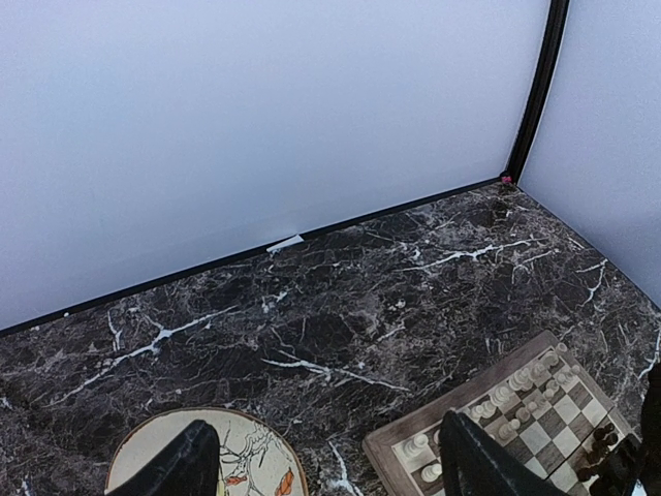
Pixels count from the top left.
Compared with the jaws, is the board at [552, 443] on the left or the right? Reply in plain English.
The side of the gripper that the board at [552, 443] is on is the right.
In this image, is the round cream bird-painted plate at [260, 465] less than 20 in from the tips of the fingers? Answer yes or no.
yes
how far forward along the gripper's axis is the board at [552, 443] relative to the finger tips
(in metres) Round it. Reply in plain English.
In the gripper's forward direction, the gap from the tips to the board at [552, 443] measures 0.11 m.
